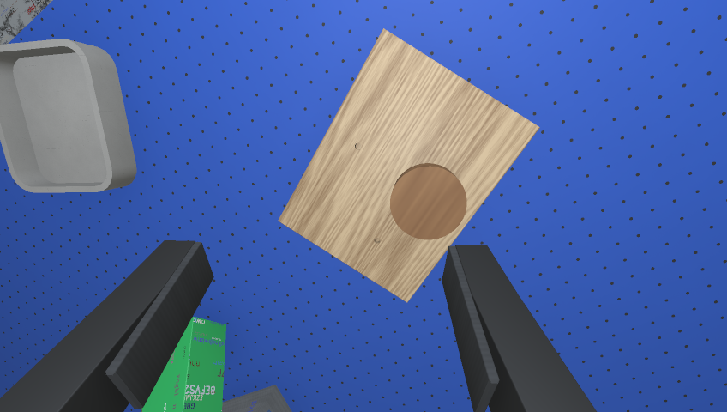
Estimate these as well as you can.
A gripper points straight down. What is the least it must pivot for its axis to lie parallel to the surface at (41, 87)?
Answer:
90 deg
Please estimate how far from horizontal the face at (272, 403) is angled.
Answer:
90 deg
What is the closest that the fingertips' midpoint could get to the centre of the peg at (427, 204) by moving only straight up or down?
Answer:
1.3 in
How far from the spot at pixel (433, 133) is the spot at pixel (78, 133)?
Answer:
12.6 in
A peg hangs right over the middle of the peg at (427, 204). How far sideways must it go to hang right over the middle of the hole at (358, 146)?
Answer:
2.2 in
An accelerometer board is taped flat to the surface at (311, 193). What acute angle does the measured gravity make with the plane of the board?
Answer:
90 deg
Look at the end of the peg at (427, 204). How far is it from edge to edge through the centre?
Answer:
1.8 in
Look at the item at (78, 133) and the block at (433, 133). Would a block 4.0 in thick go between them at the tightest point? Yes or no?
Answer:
Yes
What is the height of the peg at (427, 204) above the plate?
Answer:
0.6 in
